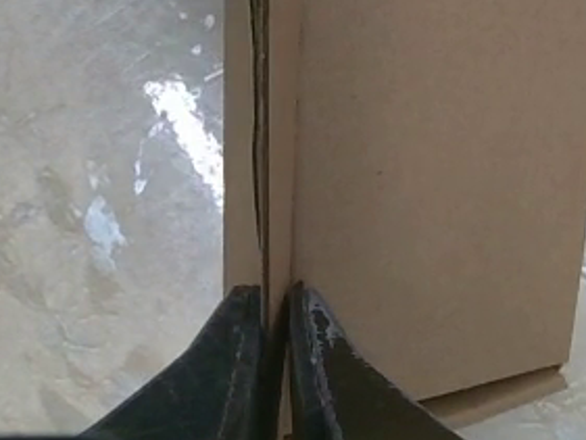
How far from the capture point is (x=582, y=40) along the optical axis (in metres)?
0.182

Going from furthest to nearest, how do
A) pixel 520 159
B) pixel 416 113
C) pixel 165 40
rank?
pixel 165 40, pixel 520 159, pixel 416 113

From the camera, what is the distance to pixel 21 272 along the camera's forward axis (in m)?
0.223

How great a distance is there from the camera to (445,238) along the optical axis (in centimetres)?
16.6

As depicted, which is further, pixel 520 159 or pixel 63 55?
pixel 63 55

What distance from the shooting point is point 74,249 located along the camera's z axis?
0.220 metres

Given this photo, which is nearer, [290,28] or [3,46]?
[290,28]

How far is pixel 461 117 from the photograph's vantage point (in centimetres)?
16.1

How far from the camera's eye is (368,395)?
9.3 cm

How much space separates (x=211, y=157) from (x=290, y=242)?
0.249 ft

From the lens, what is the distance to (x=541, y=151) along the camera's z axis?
181mm

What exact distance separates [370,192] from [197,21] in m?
0.077

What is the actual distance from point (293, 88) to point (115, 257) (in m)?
0.104

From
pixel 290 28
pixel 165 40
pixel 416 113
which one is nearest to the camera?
pixel 290 28

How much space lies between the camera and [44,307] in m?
0.225

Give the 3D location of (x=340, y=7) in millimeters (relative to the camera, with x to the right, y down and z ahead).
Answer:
(8, -36, 136)

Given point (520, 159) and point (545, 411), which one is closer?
point (520, 159)

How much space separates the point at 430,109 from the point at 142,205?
0.296ft

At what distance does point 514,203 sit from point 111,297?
109mm

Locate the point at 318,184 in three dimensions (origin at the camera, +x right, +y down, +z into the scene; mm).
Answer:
(4, -6, 142)

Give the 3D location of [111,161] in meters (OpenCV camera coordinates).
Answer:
(-0.047, -0.015, 0.212)

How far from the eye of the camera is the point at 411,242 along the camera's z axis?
0.160 meters
